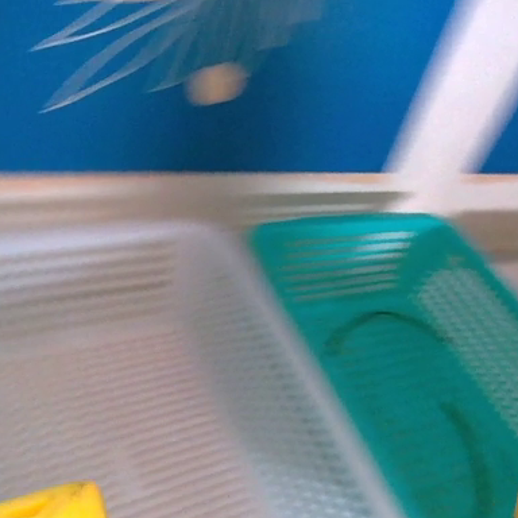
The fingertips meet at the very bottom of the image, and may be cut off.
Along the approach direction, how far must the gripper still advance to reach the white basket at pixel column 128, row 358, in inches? about 13.7 in
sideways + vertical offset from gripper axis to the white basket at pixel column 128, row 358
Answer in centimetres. left 16.2 cm and down 17.6 cm
